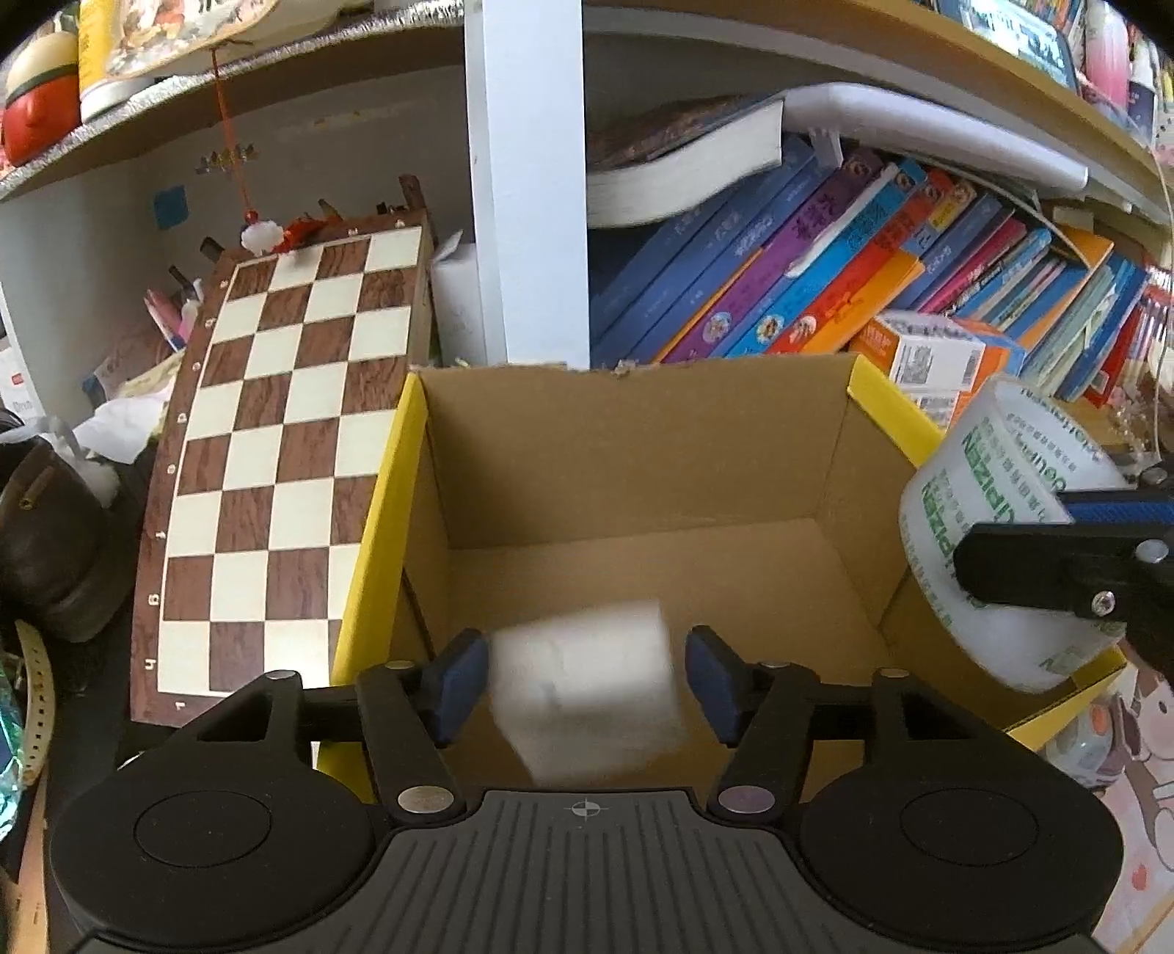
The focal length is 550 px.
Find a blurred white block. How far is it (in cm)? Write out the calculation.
Pixel: (590, 694)
Endpoints: (493, 716), (673, 678)
Span in pixels = sqrt((673 - 493)^2 + (716 - 678)^2) = 184 px
True span ≈ 8.9 cm
Depth = focal length * true span / span in pixels = 550 * 8.9 / 184 = 26.6 cm
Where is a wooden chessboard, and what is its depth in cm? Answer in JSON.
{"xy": [287, 470], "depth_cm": 22.2}
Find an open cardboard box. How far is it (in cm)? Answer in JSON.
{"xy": [645, 470], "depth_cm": 29.7}
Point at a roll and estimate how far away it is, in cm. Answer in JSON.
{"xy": [943, 550], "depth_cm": 11.1}
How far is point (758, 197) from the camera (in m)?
0.29
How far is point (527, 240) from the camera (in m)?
0.21
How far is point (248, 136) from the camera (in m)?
0.36
